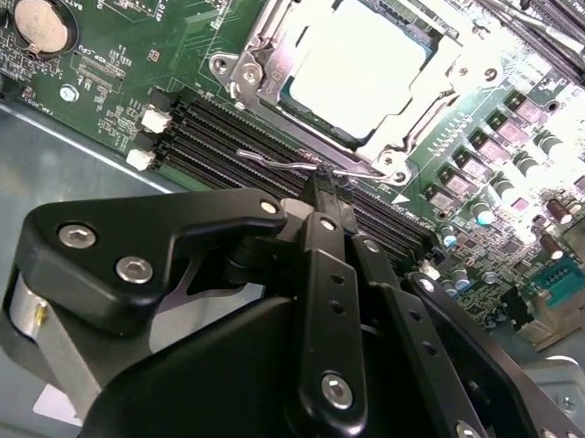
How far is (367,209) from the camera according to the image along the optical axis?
0.642ft

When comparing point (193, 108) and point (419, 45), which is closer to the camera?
point (419, 45)

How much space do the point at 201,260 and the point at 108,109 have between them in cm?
11.5

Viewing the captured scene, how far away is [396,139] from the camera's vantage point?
6.74 inches

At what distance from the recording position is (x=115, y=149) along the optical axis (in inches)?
7.44

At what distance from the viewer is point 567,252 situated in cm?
20.4

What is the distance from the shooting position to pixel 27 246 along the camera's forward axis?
0.225ft

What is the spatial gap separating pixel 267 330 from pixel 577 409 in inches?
6.50

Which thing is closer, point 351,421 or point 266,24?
point 351,421

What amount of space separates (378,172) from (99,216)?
13.4 cm

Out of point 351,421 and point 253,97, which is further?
point 253,97

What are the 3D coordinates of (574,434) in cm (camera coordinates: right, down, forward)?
(5.9, 4.5, 8.1)

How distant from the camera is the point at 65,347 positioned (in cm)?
6.7

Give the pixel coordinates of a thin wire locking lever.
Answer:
[277, 165]

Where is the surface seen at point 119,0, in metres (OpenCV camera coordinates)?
(-0.067, -0.084, 0.153)

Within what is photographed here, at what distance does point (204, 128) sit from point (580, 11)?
15.1cm

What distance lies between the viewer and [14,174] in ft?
0.61

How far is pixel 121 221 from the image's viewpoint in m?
0.08

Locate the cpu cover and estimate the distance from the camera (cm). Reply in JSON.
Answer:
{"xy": [260, 81], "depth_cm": 16.2}
